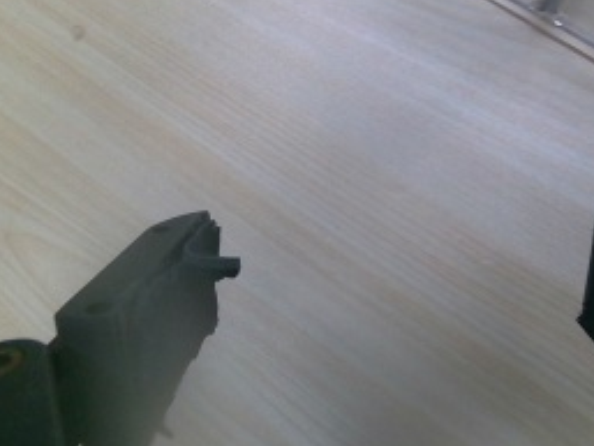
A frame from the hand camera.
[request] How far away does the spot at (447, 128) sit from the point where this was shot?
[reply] 15 cm
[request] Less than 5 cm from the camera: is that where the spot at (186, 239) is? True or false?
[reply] false
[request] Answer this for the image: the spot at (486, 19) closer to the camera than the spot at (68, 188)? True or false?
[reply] true
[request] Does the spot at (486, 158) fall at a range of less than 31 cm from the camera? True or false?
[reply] true
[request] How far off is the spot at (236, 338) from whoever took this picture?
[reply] 17 cm
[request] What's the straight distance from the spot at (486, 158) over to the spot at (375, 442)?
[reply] 10 cm
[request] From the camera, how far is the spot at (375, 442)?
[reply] 16 cm
